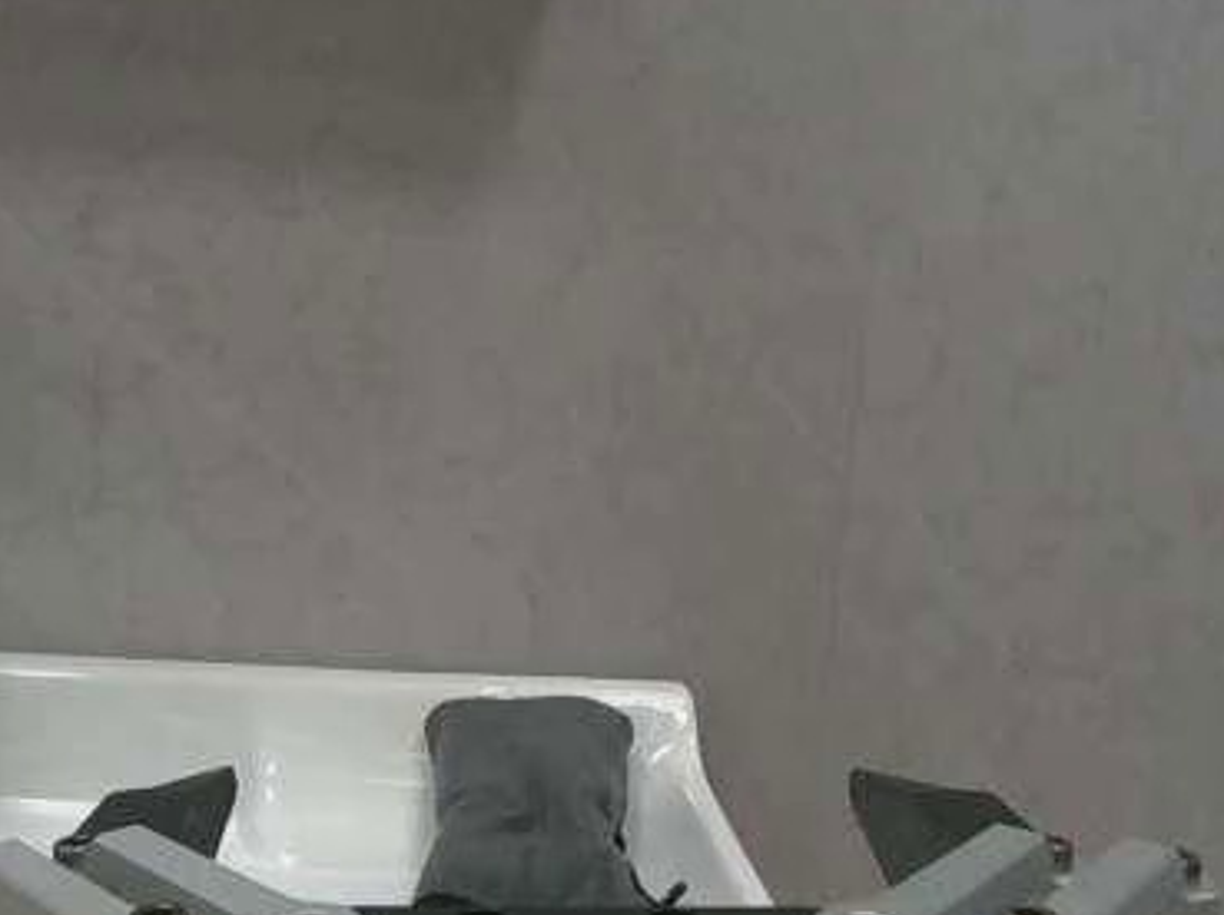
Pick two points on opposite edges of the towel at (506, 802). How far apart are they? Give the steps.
True size ≈ 8.5 cm
Endpoints: (432, 802), (628, 802)
Size in the image = 628 - 432 = 196 px
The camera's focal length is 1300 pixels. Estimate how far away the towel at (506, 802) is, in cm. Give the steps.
Depth = focal length * true size / size in the image = 1300 * 8.5 / 196 = 56.4 cm
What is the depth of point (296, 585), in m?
0.649
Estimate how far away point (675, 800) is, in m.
0.607
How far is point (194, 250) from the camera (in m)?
0.611
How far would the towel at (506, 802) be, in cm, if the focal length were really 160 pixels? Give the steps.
Depth = focal length * true size / size in the image = 160 * 8.5 / 196 = 6.9 cm
